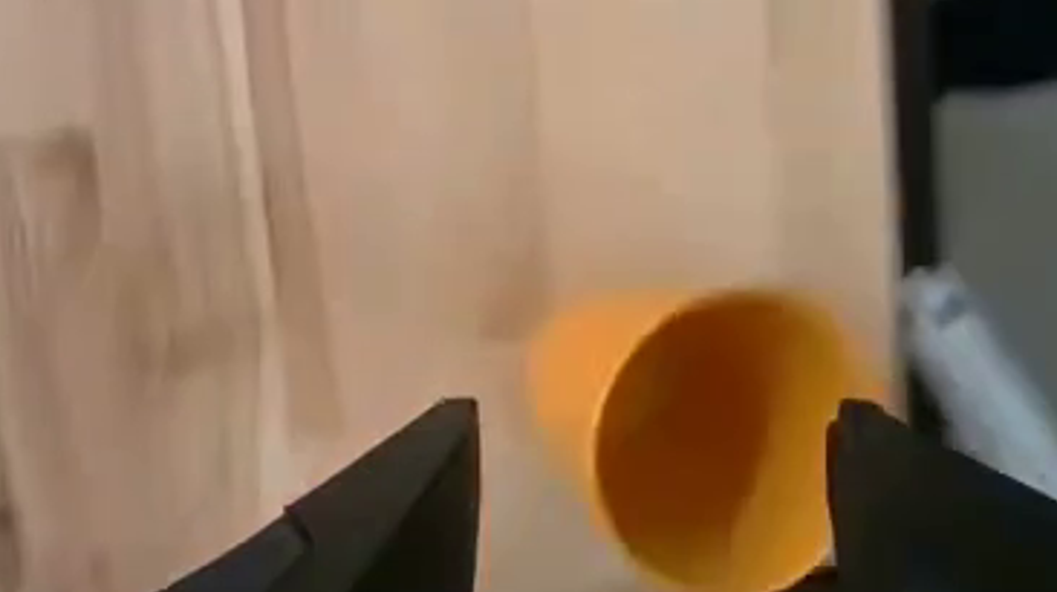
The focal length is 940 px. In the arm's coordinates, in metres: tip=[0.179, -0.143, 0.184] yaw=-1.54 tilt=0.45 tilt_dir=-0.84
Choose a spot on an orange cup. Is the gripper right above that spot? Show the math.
Orange cup: pixel (694, 382)
Going straight down, the gripper lands at: (400, 307)
Offset right in the image ≈ 0.079 m
Offset up in the image ≈ -0.020 m
Image right, in the arm's axes = (cos(yaw), sin(yaw)) = (cos(-1.54), sin(-1.54)) = (0.031, -1.000)
Image up, in the arm's axes = (-sin(yaw), cos(yaw)) = (1.000, 0.031)
Move = offset right × image right + offset up × image up = 0.079 × (0.031, -1.000) + (-0.020) × (1.000, 0.031) = (-0.018, -0.080) m
Goal = tip + move = (0.179, -0.143) + (-0.018, -0.080) = (0.161, -0.223) m
Length of the move = √((-0.018)² + (-0.080)²) = 0.082 m
Lined up (within 0.02 m)? 0.082 ≥ 0.02, so no
